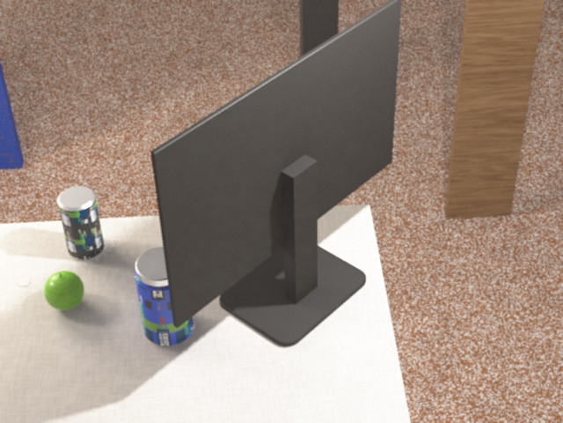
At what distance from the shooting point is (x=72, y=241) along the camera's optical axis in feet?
5.921

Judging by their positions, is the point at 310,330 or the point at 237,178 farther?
the point at 310,330

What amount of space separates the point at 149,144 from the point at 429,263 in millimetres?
1040

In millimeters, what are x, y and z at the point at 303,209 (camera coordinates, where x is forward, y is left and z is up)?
(1610, -34, 3)

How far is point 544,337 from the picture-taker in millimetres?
2690

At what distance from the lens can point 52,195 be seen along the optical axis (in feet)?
10.456

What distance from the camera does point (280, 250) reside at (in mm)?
1827

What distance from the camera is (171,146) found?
4.401 ft

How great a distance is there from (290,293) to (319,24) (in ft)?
5.800

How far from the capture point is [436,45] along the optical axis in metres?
3.801

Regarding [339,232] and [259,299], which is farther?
[339,232]

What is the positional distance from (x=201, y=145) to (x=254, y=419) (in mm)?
441

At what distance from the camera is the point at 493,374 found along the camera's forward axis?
8.521ft

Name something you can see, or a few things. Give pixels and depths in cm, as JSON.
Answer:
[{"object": "monitor", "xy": [279, 183], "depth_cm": 157.6}]

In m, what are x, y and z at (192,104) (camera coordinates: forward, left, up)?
(3.546, 0.308, 0.368)

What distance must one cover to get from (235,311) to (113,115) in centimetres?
192.6

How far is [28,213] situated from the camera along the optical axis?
312.2 centimetres

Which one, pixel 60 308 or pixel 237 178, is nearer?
pixel 237 178
